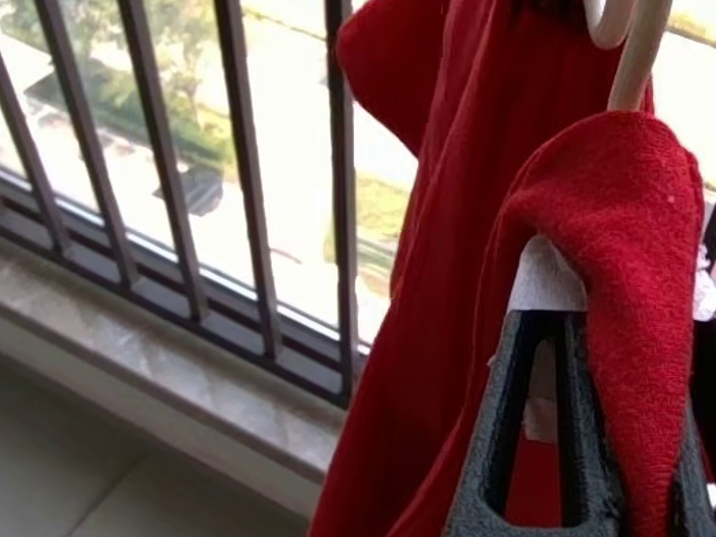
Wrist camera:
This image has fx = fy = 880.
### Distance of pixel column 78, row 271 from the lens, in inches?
56.5

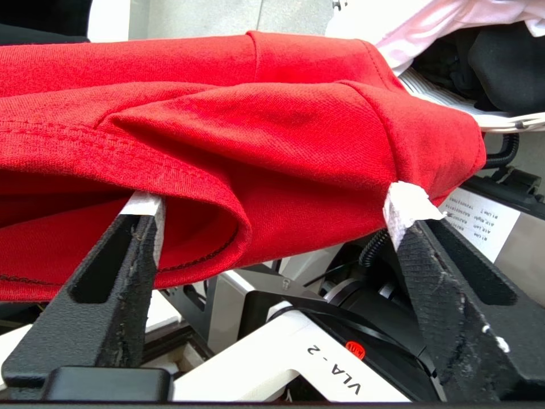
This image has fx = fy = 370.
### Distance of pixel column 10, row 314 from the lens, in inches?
15.2

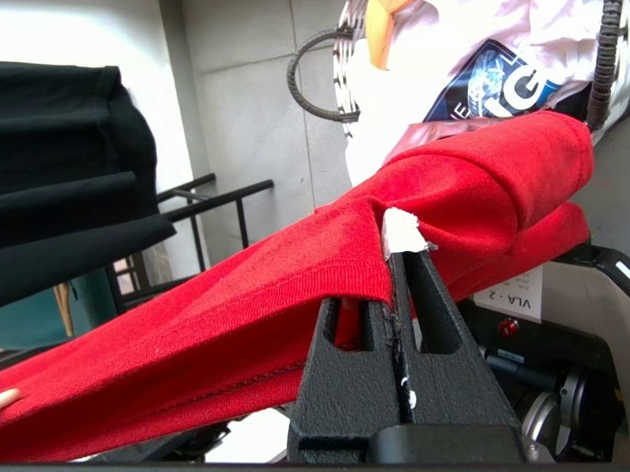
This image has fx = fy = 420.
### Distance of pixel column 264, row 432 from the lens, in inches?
26.8

